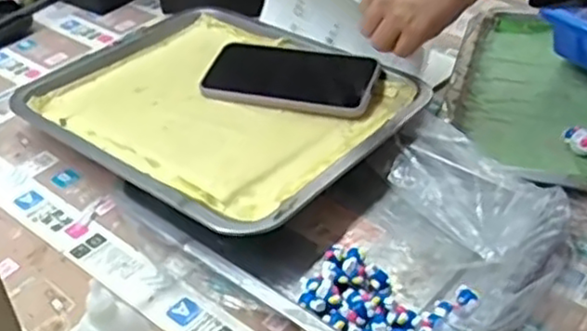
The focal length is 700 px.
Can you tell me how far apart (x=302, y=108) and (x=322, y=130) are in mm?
29

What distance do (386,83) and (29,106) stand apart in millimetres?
320

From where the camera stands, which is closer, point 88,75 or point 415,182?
point 415,182

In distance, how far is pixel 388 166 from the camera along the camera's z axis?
0.58m

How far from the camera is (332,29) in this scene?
0.69 m

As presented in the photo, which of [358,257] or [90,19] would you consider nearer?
[358,257]

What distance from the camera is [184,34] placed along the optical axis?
735 millimetres

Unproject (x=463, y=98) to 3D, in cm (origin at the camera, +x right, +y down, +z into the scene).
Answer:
(15.5, -6.1, 63.7)

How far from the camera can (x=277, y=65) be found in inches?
25.79

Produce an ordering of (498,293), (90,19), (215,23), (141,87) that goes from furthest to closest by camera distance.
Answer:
1. (90,19)
2. (215,23)
3. (141,87)
4. (498,293)

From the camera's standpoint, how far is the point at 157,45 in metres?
0.73

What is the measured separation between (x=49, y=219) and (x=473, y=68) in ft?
1.32

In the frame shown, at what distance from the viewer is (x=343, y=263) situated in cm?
49.6

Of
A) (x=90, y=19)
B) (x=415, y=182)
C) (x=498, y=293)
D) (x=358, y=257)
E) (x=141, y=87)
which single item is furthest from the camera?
(x=90, y=19)

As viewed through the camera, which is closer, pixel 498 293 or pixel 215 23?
pixel 498 293

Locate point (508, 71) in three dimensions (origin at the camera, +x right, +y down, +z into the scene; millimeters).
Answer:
(207, -91, 670)

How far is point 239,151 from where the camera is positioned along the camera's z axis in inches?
23.01

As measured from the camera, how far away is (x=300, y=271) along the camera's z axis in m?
0.52

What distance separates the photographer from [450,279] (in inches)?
19.50

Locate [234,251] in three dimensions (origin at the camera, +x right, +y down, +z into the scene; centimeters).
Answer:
(-4.3, 6.3, 52.0)

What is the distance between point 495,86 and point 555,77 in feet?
0.19

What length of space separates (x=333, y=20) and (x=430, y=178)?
0.696 feet

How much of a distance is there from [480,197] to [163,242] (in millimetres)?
238
